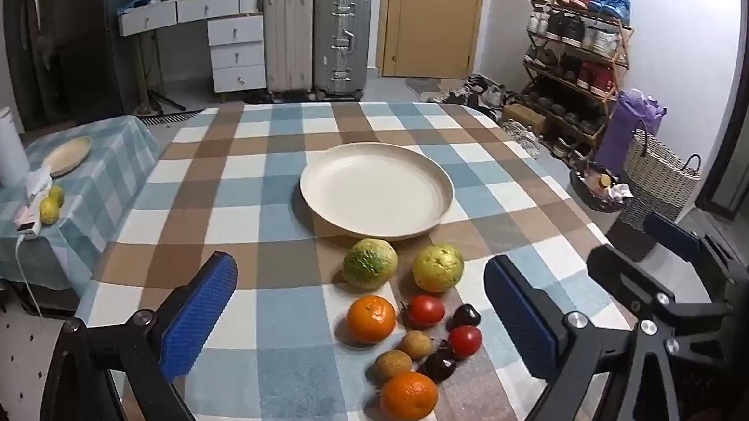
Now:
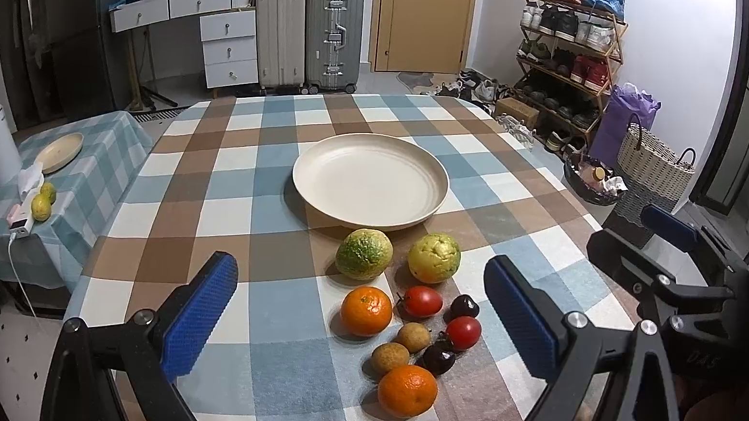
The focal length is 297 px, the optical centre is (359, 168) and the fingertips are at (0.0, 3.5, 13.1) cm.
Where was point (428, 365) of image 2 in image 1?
[429, 372]
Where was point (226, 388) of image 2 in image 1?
[233, 391]
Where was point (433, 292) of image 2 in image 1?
[436, 301]
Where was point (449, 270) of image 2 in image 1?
[452, 280]
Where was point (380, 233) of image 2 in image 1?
[385, 244]
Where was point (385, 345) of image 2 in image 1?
[389, 352]
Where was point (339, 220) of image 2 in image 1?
[345, 229]
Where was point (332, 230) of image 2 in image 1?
[339, 239]
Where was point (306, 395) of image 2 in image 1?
[311, 399]
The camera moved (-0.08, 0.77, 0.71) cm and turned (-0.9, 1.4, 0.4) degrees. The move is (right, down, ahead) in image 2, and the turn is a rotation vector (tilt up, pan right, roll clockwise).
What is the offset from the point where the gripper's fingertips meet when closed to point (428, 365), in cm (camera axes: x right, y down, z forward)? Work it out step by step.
Match in image 1: (429, 372)
Lens distortion: too large to triangulate
Estimated depth ≈ 21.1 cm
Right of the camera ≈ 6.0 cm
Down from the camera ≈ 17.2 cm
From the fingertips = (right, down, depth) − fingertips = (6.0, 17.2, 21.1) − (0.0, 3.5, 13.1) = (6.0, 13.7, 8.0) cm
Would closing now pinch that exact spot? no
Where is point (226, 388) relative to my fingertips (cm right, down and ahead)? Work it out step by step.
Match in image 1: (233, 391)
Lens distortion: too large to triangulate
Estimated depth ≈ 18.3 cm
Right of the camera ≈ -11.5 cm
Down from the camera ≈ 19.0 cm
From the fingertips = (right, down, depth) − fingertips = (-11.5, 19.0, 18.3) − (0.0, 3.5, 13.1) = (-11.5, 15.5, 5.2) cm
Would closing now pinch that exact spot? no
